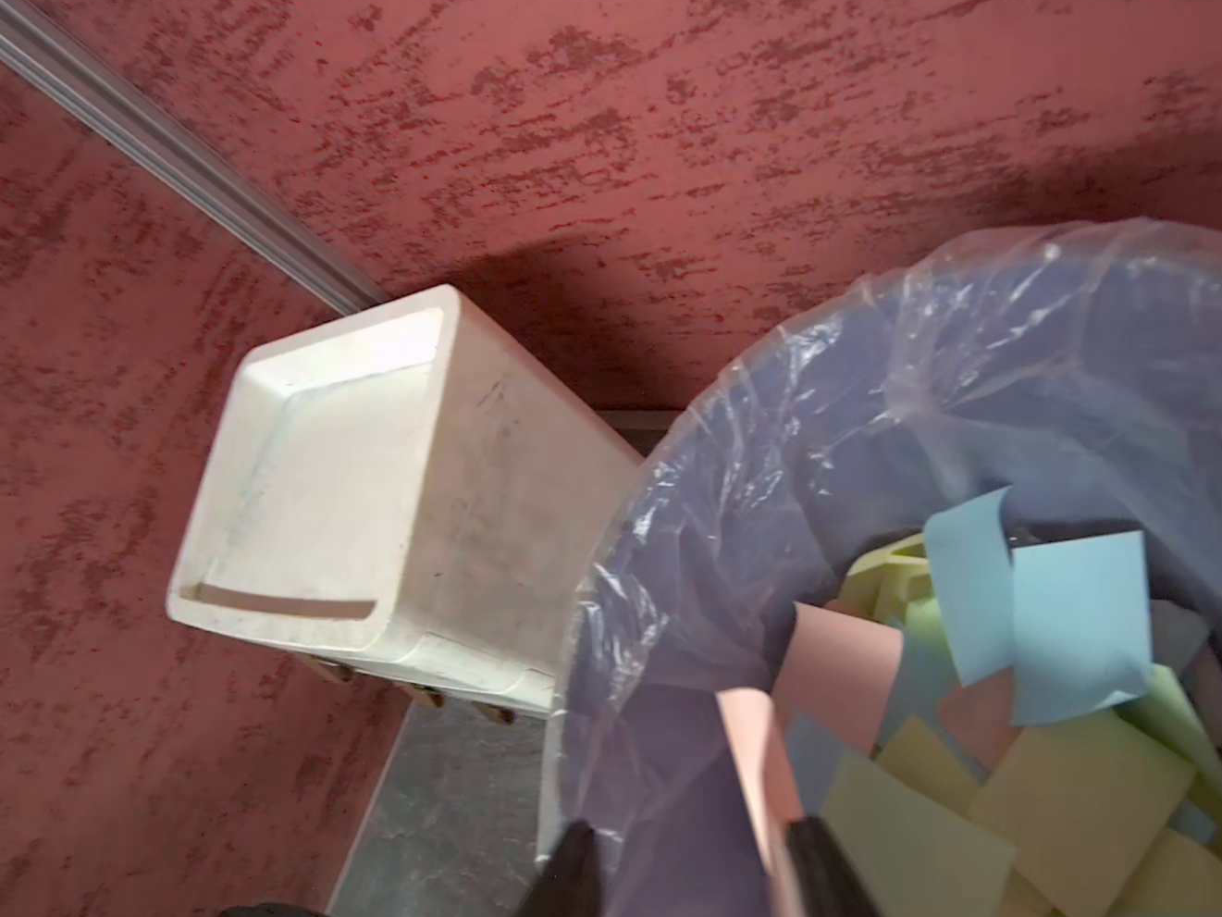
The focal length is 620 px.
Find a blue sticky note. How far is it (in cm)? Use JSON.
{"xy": [964, 533], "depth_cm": 26.6}
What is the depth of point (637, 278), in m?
0.461
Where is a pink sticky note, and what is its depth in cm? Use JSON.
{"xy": [840, 664], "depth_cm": 27.3}
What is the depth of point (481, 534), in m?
0.367
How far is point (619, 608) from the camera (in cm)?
22.0
